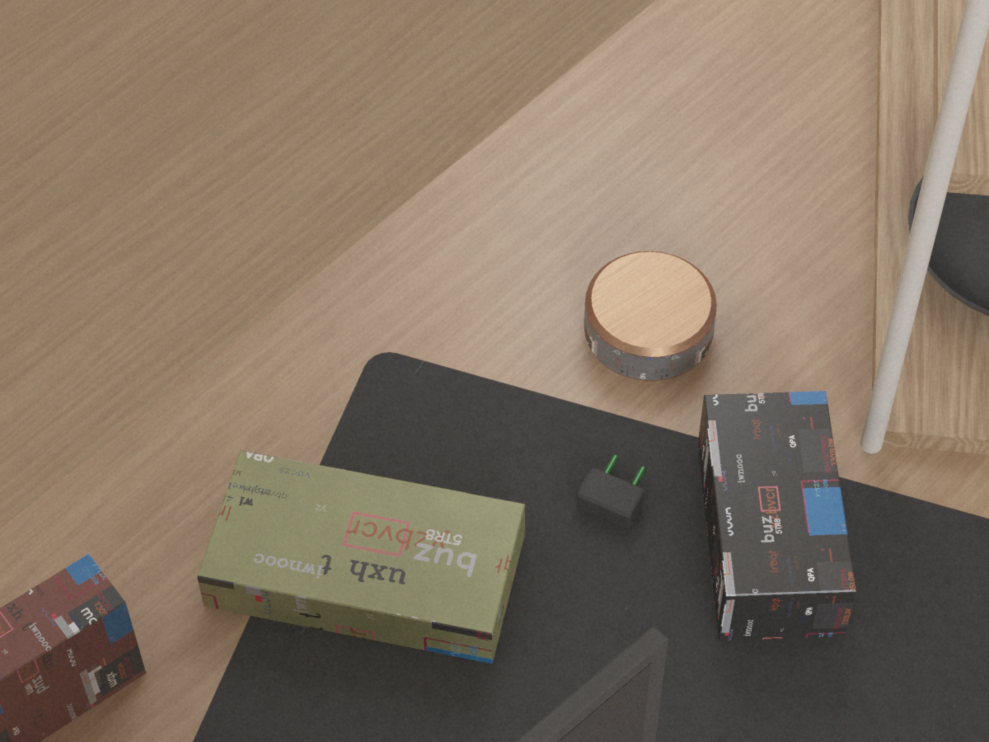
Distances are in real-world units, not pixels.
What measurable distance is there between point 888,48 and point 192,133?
1.387 meters

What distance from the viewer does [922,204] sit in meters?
1.212

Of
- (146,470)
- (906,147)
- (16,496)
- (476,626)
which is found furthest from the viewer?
(16,496)

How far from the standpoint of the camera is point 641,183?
1.539m

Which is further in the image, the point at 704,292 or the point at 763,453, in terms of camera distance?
the point at 704,292

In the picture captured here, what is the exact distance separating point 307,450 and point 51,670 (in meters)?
0.239

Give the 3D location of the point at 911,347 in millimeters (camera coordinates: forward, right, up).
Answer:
(1439, 268, 15)

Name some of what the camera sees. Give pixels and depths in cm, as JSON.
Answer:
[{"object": "box", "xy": [363, 556], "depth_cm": 132.8}]

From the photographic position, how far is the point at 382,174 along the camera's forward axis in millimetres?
2766

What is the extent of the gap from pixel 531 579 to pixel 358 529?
11.1cm

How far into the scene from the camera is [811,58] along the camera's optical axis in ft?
5.265

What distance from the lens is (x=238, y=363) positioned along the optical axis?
1454 millimetres

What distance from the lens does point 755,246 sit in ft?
4.945

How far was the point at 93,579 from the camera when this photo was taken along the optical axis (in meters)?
1.262

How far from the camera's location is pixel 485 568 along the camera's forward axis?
1322 millimetres

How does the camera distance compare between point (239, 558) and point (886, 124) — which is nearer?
point (239, 558)

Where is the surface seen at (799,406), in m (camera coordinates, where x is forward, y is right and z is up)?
(1.365, 0.187, -0.022)

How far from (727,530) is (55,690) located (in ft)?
1.309
